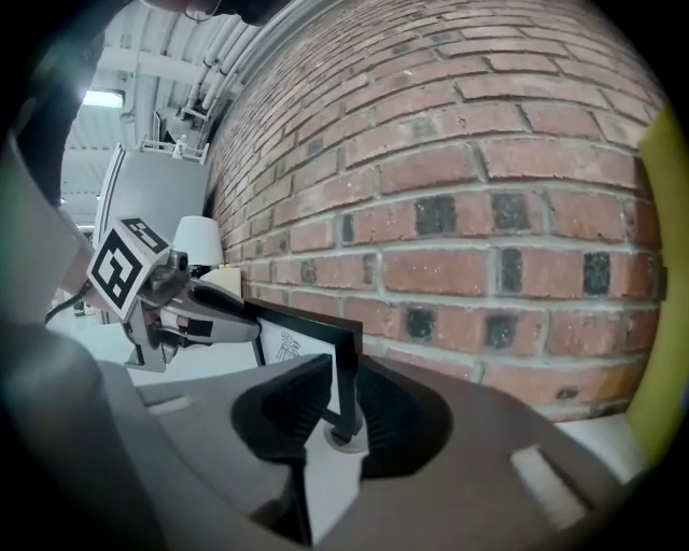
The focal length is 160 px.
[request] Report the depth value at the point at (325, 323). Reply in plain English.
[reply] Relative to the camera, the point at (325, 323) sits at a depth of 11.5 cm.
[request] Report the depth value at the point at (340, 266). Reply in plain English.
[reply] Relative to the camera, the point at (340, 266) sits at a depth of 22.7 cm.
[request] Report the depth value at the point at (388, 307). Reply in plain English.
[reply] Relative to the camera, the point at (388, 307) sits at a depth of 18.9 cm.
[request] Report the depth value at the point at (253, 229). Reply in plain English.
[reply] Relative to the camera, the point at (253, 229) sits at a depth of 39.1 cm.
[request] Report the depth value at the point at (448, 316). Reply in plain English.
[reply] Relative to the camera, the point at (448, 316) sits at a depth of 15.0 cm.
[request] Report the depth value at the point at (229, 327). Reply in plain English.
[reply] Relative to the camera, the point at (229, 327) sits at a depth of 14.0 cm.
